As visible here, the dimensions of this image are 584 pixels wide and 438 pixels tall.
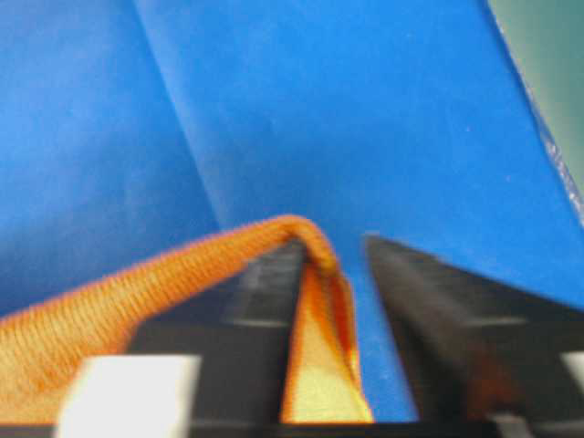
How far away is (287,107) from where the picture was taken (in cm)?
28.0

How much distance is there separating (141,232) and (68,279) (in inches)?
1.39

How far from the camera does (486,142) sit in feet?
0.941

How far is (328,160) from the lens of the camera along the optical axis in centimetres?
27.5

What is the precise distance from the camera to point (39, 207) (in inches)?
9.90

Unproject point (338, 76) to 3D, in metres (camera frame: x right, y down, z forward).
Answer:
(0.025, -0.074, 0.288)

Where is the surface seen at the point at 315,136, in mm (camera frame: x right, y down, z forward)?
(13, -43, 278)

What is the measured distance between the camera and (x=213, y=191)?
10.39 inches

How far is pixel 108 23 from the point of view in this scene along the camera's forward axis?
0.281 m

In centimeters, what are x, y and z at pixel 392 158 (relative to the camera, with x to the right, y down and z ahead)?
(4.9, -3.3, 27.9)

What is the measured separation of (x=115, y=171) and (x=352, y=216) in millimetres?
107

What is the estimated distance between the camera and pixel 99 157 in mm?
261

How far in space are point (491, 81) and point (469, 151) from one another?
41 mm

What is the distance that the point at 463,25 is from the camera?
0.994 feet

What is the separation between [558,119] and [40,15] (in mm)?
255

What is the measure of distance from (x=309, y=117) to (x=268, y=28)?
5.1 cm

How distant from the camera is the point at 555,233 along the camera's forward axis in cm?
27.5

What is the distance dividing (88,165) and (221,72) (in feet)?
0.249
